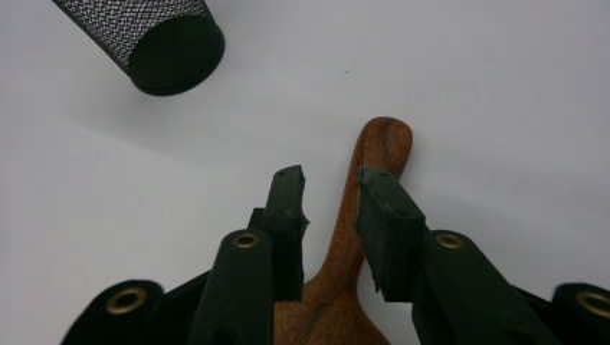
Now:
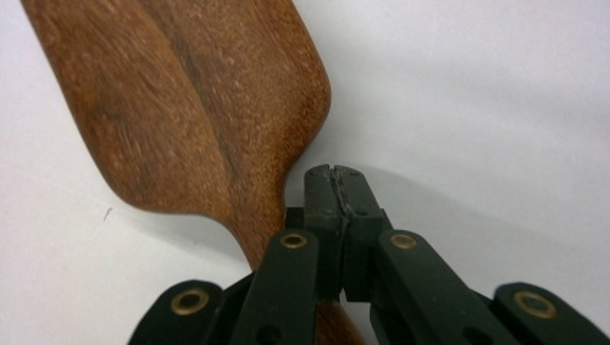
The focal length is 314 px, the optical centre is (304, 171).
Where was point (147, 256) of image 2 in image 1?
out of view
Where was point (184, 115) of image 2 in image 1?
out of view
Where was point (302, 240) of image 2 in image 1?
on the gripper
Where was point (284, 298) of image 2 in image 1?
on the gripper
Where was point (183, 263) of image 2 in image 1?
out of view
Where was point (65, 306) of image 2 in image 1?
out of view
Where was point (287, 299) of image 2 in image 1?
on the gripper
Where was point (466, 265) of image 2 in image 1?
out of view
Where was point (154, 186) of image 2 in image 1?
out of view
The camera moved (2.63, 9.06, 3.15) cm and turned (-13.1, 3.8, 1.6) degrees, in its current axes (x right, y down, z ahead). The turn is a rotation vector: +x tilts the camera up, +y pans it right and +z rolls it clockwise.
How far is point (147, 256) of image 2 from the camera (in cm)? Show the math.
In image 1: out of view, so can't triangulate
Estimated depth ≈ 12.6 cm
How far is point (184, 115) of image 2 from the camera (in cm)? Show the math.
In image 1: out of view, so can't triangulate
Estimated depth ≈ 8.6 cm
